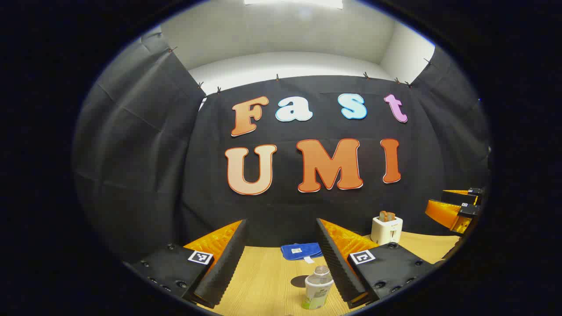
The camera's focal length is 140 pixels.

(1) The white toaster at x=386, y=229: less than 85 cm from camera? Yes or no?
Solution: yes
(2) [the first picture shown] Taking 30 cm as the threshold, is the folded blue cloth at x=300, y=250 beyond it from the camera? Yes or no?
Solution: yes
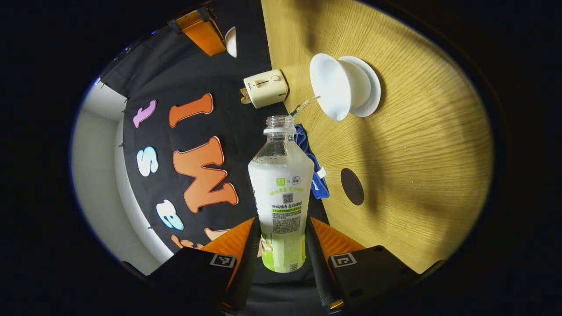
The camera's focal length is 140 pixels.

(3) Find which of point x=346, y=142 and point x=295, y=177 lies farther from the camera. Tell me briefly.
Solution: Point x=346, y=142 is more distant.
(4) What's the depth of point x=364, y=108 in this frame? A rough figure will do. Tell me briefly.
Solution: Approximately 13 cm.
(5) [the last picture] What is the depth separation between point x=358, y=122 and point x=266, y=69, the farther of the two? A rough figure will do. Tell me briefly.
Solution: The gap is 42 cm.
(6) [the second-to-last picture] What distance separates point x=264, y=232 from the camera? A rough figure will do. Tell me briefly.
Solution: Close to 66 cm.
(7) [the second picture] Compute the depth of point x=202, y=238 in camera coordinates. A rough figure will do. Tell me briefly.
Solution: 60 cm.
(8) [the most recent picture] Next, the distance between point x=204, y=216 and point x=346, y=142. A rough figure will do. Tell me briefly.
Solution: ~72 cm
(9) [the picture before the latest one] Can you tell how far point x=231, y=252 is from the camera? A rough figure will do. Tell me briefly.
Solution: Point x=231, y=252 sits about 8 cm away.
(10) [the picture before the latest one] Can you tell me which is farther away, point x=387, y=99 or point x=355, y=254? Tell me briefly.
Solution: Point x=387, y=99 is the more distant one.
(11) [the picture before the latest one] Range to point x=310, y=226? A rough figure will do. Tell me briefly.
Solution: Roughly 64 cm.
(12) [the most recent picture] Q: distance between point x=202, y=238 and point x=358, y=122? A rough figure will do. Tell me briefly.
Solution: Around 91 cm, point to point.
